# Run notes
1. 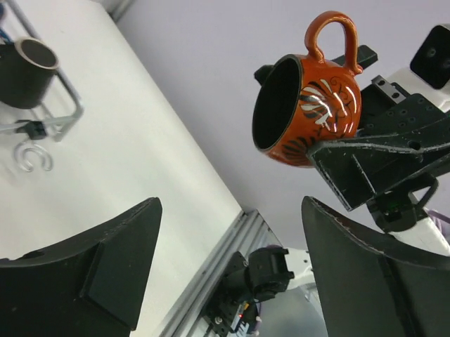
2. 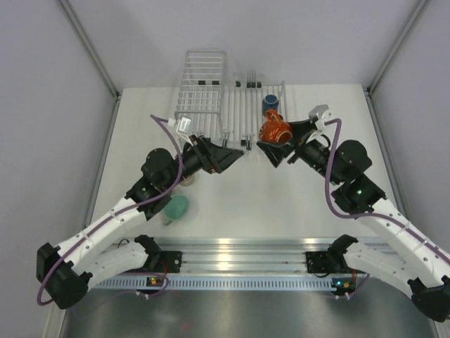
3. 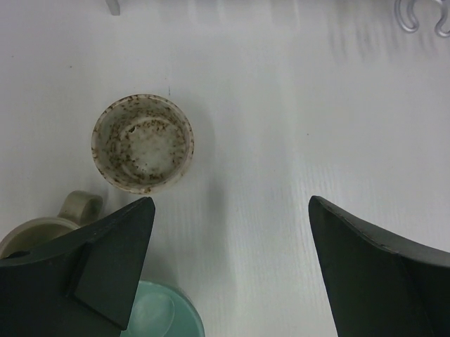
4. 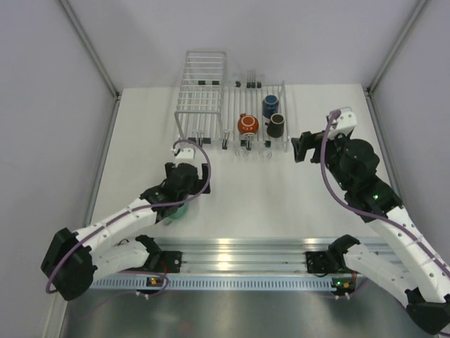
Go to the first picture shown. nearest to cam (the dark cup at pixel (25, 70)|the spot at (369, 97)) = spot at (369, 97)
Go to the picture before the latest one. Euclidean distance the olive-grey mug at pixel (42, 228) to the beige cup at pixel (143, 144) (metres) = 0.093
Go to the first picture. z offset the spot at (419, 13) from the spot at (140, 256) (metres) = 0.447
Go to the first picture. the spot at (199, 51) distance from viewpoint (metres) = 0.764
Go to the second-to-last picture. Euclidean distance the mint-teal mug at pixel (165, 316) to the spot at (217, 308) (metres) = 0.042
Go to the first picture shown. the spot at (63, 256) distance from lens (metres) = 0.072
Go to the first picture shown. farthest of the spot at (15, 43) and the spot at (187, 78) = spot at (187, 78)
